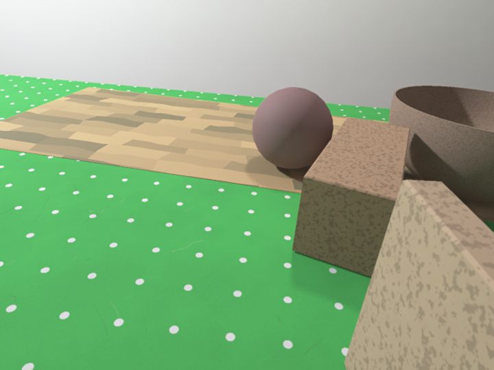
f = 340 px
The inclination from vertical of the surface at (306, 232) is 0°.
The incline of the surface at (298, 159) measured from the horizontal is 63°.
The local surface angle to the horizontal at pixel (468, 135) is 89°.
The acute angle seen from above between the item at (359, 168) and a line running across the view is 65°.
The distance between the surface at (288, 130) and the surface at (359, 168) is 80 millimeters.
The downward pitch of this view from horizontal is 29°.
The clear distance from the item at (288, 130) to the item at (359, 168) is 8 millimeters.
